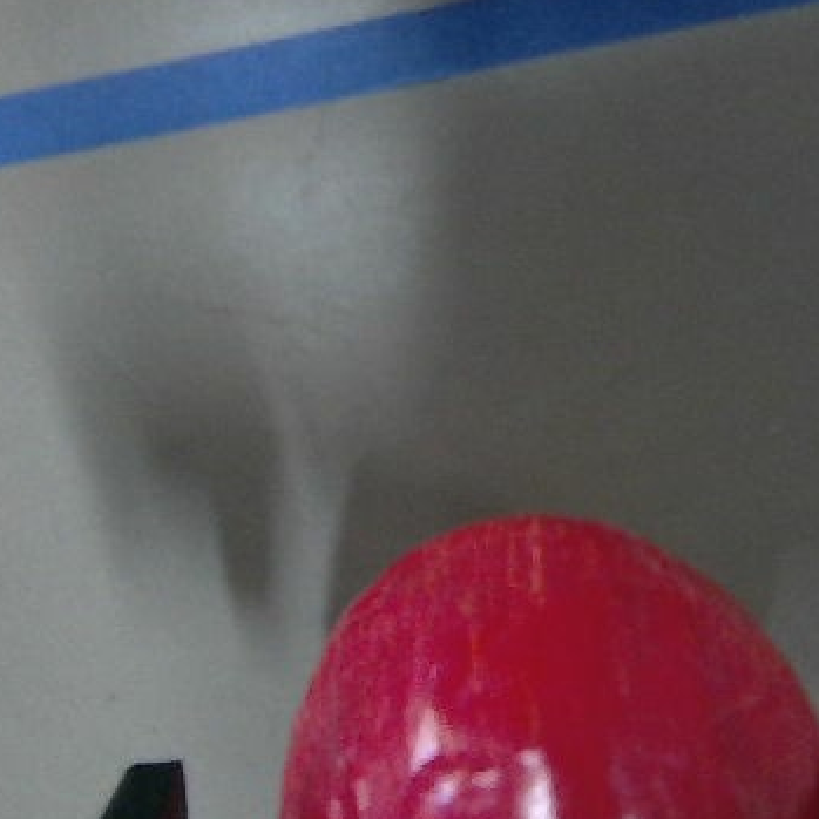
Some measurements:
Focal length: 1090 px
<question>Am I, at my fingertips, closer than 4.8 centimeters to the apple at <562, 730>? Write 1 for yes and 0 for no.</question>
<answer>1</answer>
